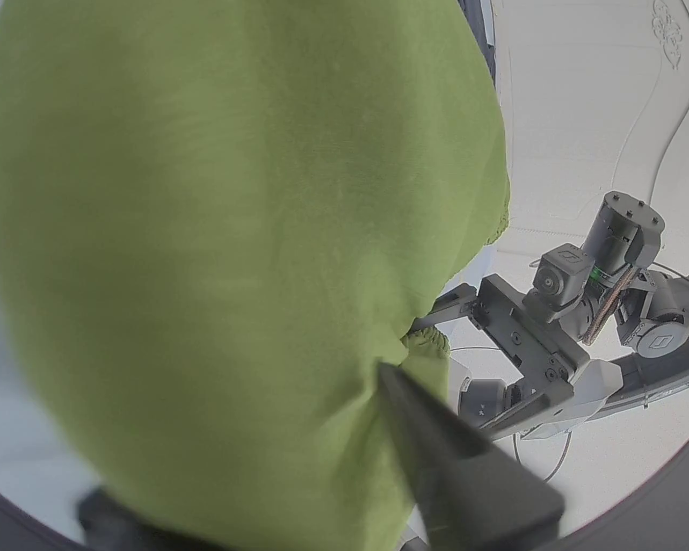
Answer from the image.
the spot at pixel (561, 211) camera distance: 65.7 centimeters
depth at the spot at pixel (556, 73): 53.7 centimeters
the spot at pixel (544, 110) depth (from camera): 59.5 centimeters
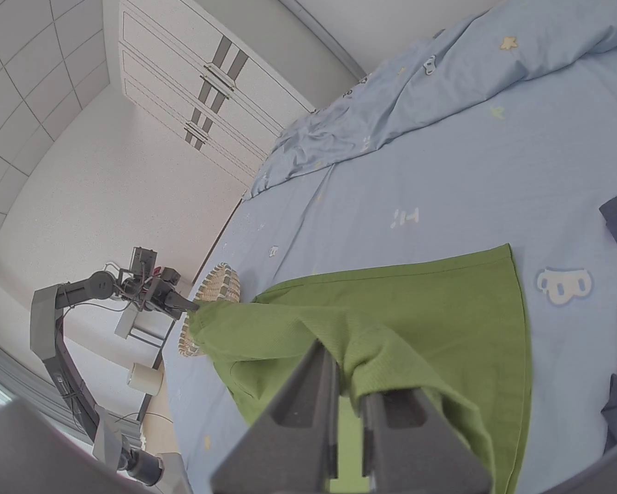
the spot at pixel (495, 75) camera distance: 25.9 centimeters
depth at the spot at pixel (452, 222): 26.3 centimeters
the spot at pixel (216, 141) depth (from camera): 195.3 centimeters
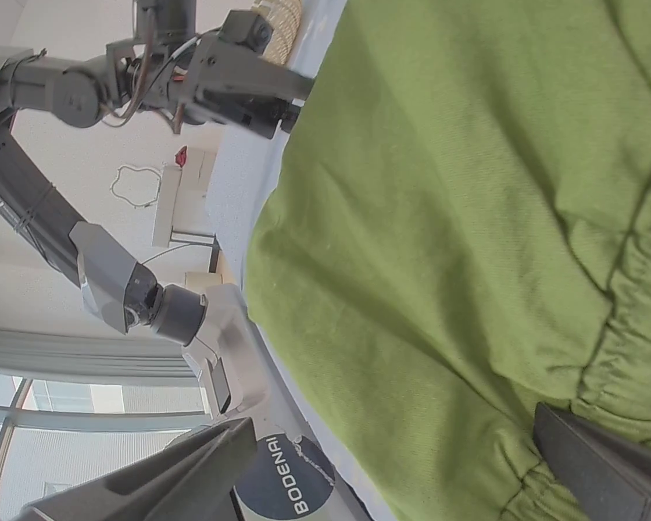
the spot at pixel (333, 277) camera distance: 13.8 centimeters
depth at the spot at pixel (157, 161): 305.2 centimeters
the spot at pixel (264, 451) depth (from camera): 22.0 centimeters
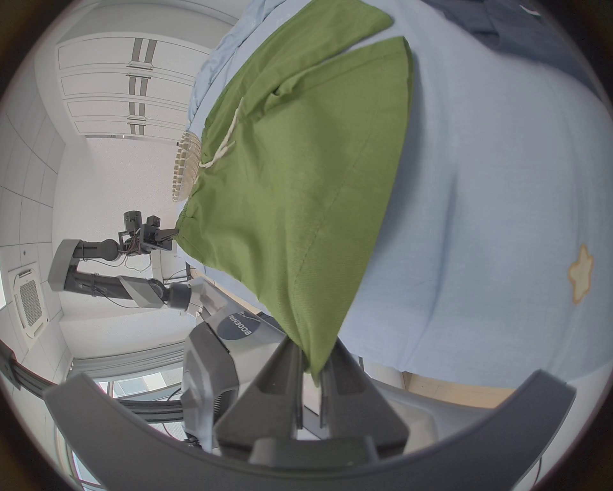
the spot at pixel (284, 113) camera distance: 15.4 centimeters
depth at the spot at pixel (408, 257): 10.6 centimeters
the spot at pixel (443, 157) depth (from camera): 8.3 centimeters
